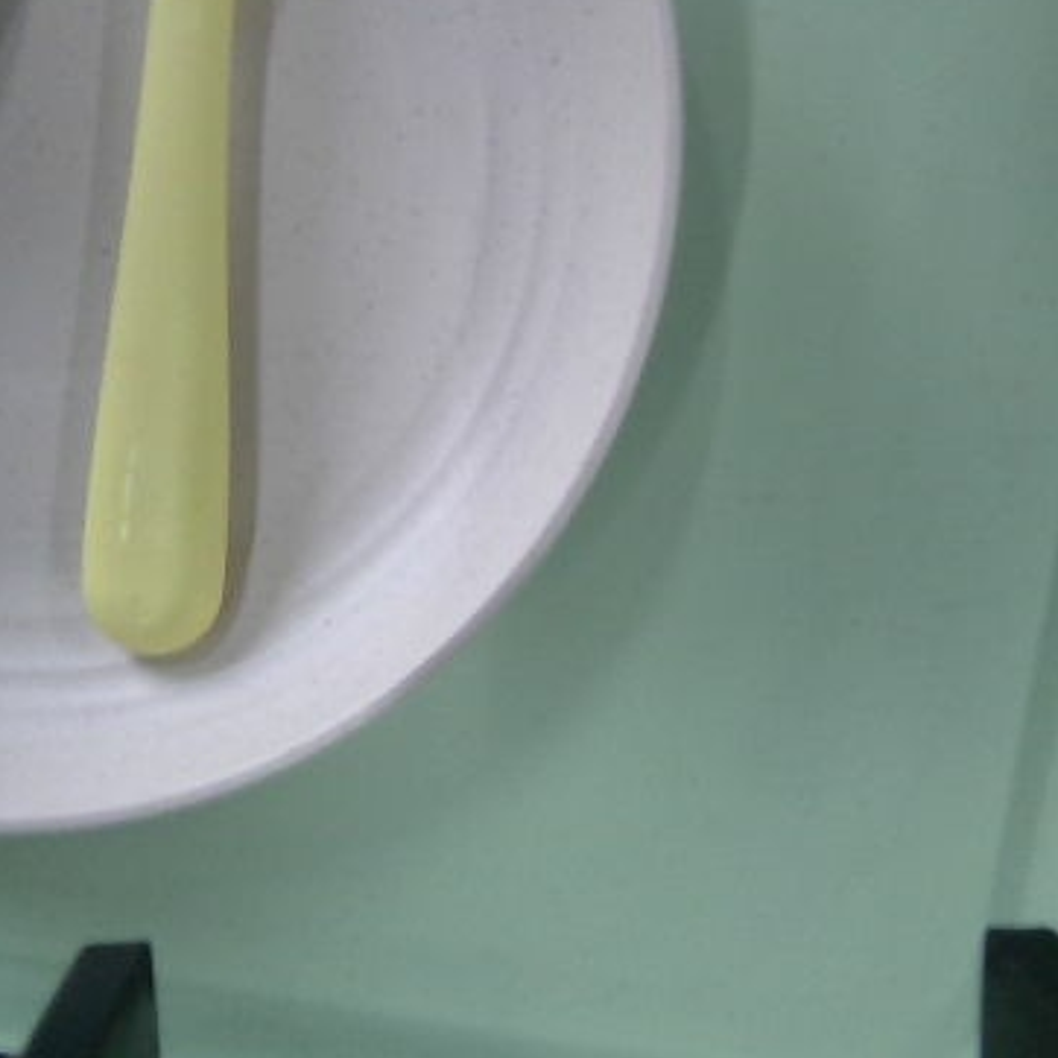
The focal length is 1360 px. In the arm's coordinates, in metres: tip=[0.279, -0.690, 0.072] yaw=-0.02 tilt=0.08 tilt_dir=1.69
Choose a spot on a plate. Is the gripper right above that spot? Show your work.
Plate: pixel (457, 65)
Spot straight below the gripper: (539, 812)
Offset right in the image ~ -0.009 m
Offset up in the image ~ 0.121 m
Image right, in the arm's axes = (cos(yaw), sin(yaw)) = (cos(-0.02), sin(-0.02)) = (1.000, -0.020)
Image up, in the arm's axes = (-sin(yaw), cos(yaw)) = (0.020, 1.000)
Move = offset right * image right + offset up * image up = -0.009 * (1.000, -0.020) + 0.121 * (0.020, 1.000) = (-0.007, 0.121) m
Target = tip + move = (0.279, -0.690) + (-0.007, 0.121) = (0.272, -0.569) m
Length of the move = sqrt((-0.007)**2 + 0.121**2) = 0.121 m
Lined up (within 0.02 m)? 0.121 >= 0.02, so no
